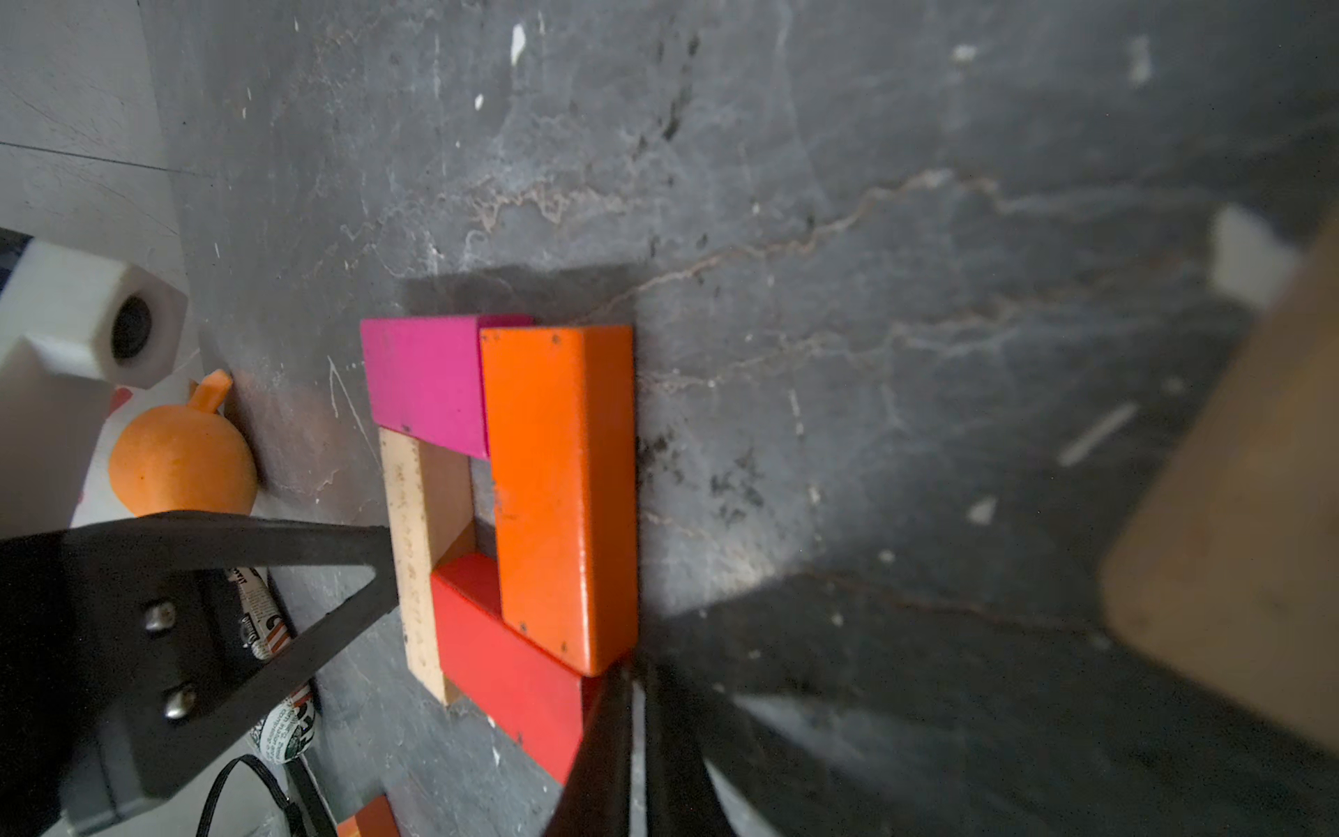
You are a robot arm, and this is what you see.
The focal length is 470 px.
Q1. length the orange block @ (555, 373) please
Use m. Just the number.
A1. 0.061

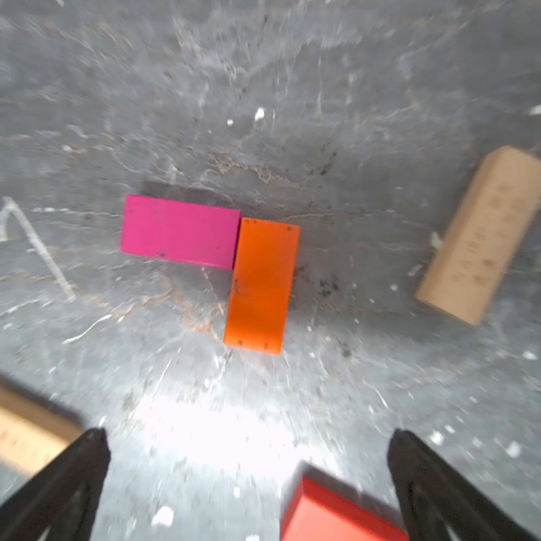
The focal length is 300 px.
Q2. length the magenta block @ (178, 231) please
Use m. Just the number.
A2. 0.059

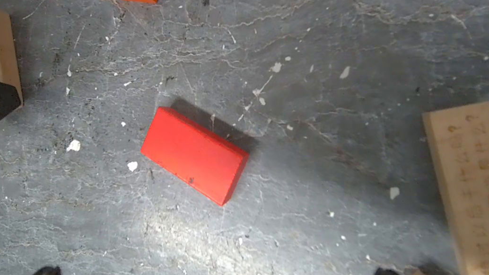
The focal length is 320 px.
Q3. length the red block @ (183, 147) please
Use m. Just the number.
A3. 0.061

